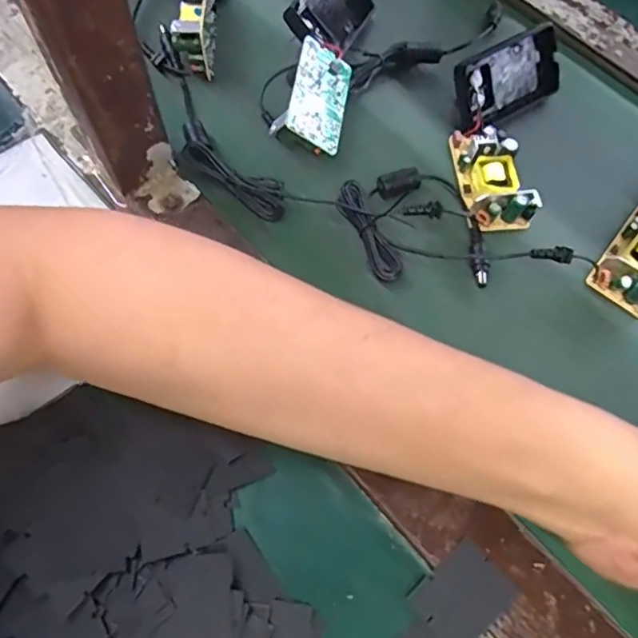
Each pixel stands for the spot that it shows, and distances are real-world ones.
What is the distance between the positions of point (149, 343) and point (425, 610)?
18.2cm

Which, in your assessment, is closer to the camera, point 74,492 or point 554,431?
point 554,431

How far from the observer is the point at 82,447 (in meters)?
0.295

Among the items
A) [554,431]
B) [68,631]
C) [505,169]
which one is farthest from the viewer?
[505,169]

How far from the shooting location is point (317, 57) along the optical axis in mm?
388

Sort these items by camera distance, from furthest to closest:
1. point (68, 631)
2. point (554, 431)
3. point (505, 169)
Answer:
point (505, 169) → point (68, 631) → point (554, 431)

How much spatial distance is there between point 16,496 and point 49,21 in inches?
8.66

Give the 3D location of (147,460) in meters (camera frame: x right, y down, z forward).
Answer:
(-0.086, 0.071, 0.290)

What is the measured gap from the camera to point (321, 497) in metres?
0.304

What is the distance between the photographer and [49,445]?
296 millimetres

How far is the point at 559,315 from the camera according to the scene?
374mm

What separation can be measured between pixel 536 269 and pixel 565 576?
6.83 inches

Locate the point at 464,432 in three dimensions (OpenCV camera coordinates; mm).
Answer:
(55, 43, 218)

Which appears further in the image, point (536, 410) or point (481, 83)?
point (481, 83)

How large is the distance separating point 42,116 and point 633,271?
0.395m

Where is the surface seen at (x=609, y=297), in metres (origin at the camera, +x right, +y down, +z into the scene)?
(0.178, -0.013, 0.356)

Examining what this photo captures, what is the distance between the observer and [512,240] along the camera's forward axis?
14.61 inches

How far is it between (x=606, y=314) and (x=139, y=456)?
0.292 meters

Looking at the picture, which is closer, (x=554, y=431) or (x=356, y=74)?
(x=554, y=431)

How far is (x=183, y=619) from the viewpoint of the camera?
0.882 ft

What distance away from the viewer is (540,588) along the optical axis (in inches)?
11.04

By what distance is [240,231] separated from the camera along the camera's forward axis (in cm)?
36.9

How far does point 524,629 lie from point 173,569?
169 millimetres
